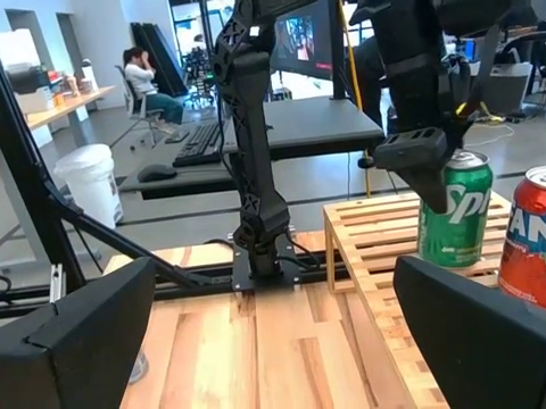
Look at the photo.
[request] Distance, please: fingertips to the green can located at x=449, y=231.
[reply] approximately 34.5 cm
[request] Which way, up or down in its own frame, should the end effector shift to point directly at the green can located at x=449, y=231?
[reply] down
